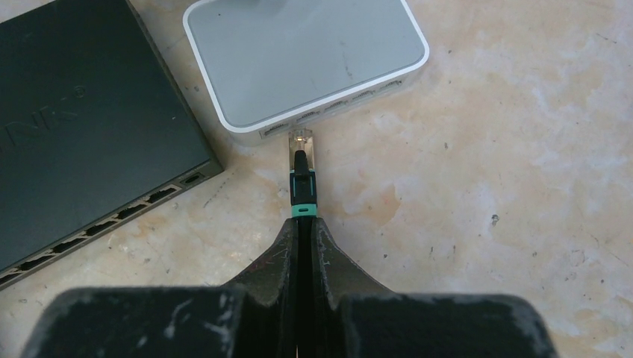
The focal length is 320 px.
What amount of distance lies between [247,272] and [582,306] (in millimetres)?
168

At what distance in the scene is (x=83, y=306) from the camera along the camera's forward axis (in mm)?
33

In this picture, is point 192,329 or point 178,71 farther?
point 178,71

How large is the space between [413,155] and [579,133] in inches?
3.67

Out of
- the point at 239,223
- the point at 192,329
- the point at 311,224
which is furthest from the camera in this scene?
the point at 239,223

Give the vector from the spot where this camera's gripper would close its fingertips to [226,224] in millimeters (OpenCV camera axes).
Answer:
(-39, 0, 6)

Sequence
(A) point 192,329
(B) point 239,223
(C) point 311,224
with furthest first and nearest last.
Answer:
(B) point 239,223 → (C) point 311,224 → (A) point 192,329

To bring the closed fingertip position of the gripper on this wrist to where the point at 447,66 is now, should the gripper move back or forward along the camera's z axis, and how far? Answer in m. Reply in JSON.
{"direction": "forward", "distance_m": 0.026}

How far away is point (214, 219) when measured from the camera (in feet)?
0.508

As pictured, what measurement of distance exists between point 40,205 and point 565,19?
280mm

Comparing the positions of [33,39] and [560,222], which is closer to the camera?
[33,39]

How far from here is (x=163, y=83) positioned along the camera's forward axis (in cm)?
13.9

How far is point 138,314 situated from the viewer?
32mm

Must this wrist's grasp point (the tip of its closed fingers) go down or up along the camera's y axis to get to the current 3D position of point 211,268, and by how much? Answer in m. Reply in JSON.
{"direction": "down", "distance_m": 0.020}

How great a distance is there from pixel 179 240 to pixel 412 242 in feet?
0.367

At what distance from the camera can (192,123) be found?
0.138m

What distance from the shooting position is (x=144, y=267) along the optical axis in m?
0.149

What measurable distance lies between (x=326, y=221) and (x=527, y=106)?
0.413 feet

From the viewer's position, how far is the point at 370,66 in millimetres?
149

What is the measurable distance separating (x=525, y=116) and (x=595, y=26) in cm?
7.4

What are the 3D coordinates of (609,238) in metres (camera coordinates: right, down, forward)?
(0.149, 0.029, 0.163)

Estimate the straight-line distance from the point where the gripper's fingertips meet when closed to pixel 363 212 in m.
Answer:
0.029

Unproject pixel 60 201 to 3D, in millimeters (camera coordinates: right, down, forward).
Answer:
(-103, 8, 129)

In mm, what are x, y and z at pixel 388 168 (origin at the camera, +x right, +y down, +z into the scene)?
(36, -7, 163)

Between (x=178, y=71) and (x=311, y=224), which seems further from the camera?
(x=178, y=71)

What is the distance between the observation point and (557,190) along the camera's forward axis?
16.6cm

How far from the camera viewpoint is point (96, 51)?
14.0 centimetres
